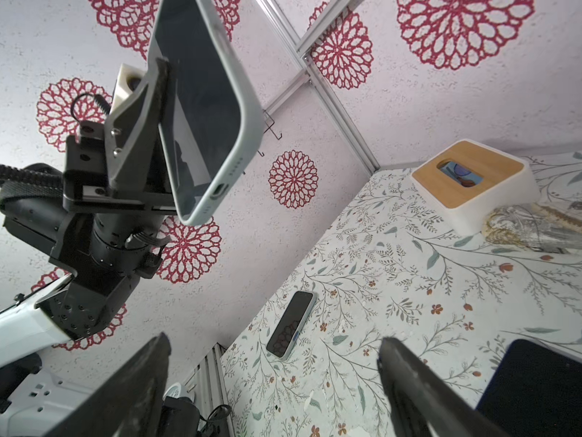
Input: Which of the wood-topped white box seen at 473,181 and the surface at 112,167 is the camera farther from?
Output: I'd go with the wood-topped white box seen at 473,181.
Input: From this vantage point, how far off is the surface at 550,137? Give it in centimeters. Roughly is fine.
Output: It's 47 centimeters away.
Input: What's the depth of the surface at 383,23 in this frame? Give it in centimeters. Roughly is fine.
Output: I'd say 52 centimeters.
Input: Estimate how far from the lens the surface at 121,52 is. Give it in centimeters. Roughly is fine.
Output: Maybe 56 centimeters.
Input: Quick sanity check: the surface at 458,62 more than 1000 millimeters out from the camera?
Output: No.
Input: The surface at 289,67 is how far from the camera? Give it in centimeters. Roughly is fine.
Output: Approximately 73 centimeters.
